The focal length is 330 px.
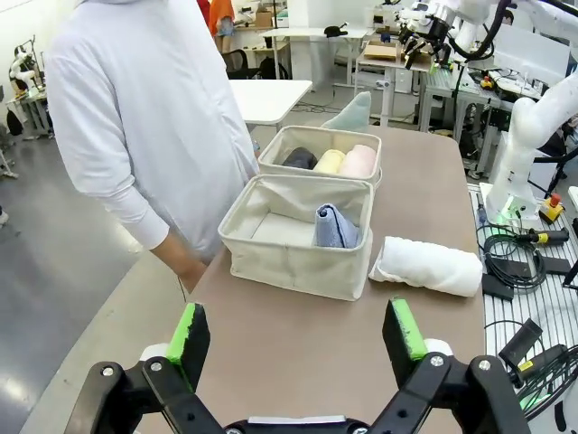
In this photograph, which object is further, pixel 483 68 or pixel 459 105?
pixel 483 68

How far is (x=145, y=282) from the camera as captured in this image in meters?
1.791

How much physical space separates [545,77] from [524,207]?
5.095 ft

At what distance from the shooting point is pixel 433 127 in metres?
2.648

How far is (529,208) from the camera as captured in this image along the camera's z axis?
0.913 meters

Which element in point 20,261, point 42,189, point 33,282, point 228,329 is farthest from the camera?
point 42,189

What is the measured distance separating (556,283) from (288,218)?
83.5 cm

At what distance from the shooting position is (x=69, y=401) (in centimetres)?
119.2

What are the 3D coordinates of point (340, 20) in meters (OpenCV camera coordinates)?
(0.681, -2.614, 3.683)

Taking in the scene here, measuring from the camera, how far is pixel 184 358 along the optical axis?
0.109 meters

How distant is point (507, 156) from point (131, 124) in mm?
1061

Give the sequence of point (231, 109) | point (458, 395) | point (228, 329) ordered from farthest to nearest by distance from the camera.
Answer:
point (231, 109), point (228, 329), point (458, 395)

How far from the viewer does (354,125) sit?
39.07 inches

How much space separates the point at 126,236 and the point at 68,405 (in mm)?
1259

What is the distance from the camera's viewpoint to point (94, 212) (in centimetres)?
239.2

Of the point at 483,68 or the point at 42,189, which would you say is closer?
the point at 483,68

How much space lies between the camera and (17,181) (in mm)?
3020

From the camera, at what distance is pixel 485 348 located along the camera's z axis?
0.504 m

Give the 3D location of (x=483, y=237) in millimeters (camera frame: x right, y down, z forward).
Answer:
(620, 51, 911)

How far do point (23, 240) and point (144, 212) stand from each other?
8.281ft

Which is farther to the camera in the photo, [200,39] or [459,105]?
[459,105]

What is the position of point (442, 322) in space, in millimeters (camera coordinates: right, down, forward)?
(297, 193, 560)
